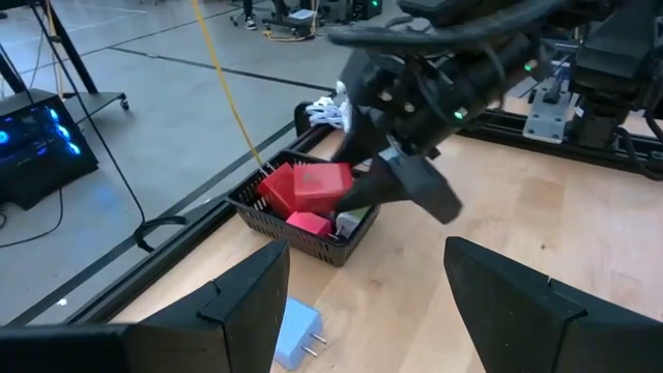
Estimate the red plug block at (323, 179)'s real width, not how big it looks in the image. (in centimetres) About 5.2 cm across.
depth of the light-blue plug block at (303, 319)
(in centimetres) 27.7 cm from the camera.
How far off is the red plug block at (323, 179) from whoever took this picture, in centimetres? The camera is 32.5 cm from the red plug block at (323, 179).
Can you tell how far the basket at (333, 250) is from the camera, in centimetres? Maybe 32.8 cm.
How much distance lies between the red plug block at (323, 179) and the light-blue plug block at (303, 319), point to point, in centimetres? I get 12.8 cm.
